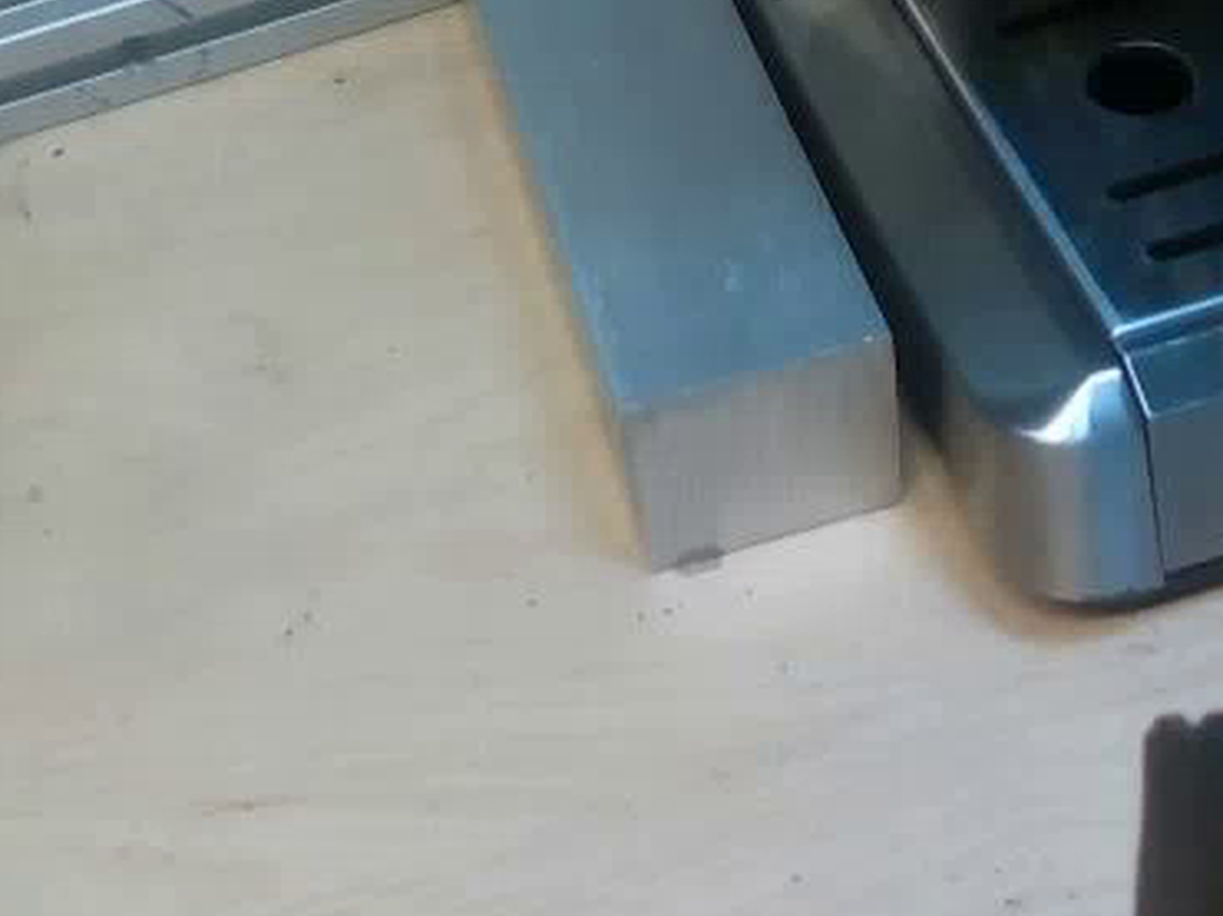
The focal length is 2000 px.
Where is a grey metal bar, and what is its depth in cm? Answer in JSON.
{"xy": [679, 206], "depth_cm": 38.0}
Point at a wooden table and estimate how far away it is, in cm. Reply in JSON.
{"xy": [183, 669], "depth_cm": 39.4}
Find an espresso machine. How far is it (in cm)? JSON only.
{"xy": [1208, 239], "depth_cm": 34.2}
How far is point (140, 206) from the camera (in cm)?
48.3
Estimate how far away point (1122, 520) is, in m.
0.337
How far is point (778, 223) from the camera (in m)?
0.372
